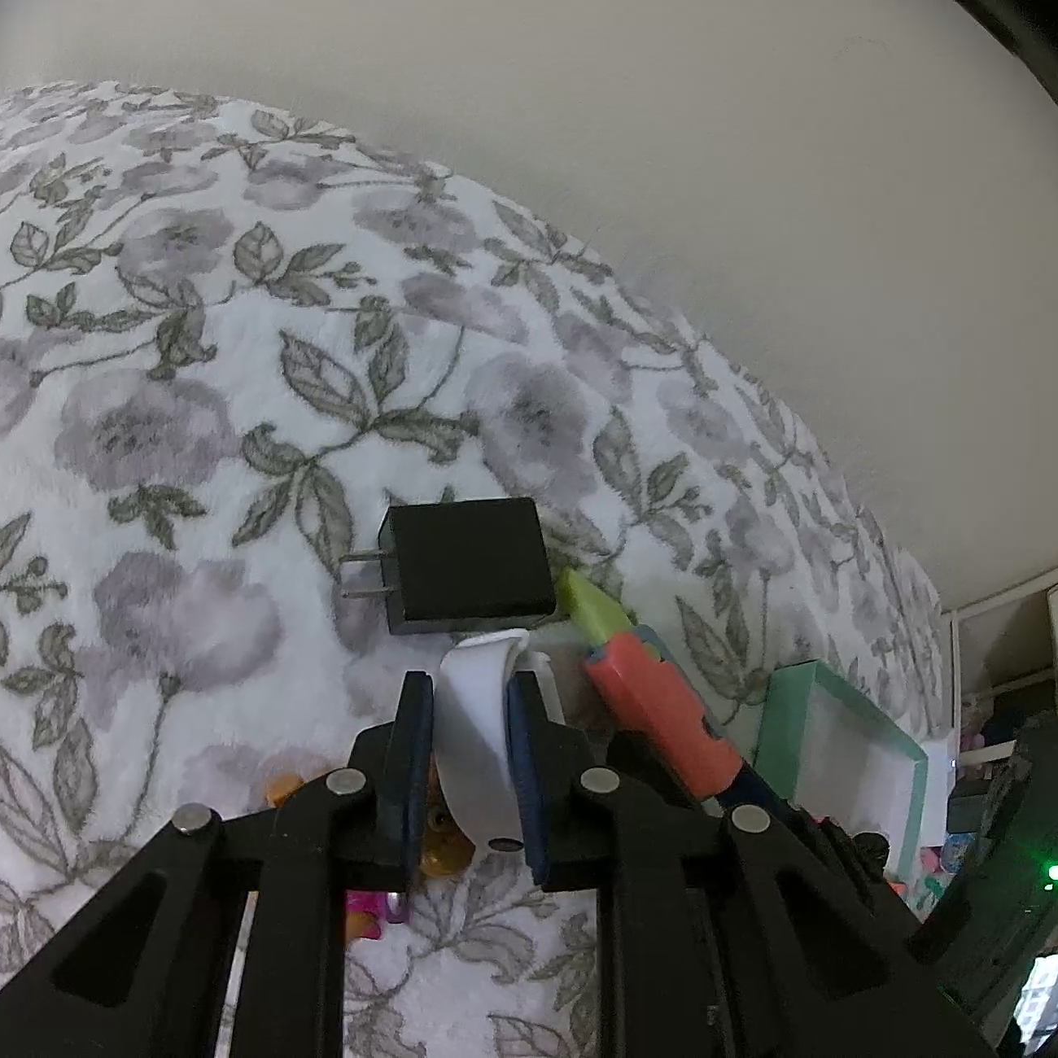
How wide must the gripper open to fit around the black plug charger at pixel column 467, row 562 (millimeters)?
42
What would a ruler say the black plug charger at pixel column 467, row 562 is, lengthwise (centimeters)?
6.6
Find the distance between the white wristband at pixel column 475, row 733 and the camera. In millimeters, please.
109
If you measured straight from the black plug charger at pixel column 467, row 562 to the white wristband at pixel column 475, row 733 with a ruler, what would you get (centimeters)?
6.2
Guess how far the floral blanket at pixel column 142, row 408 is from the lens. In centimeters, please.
15.8
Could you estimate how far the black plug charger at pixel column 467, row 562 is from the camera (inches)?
6.2
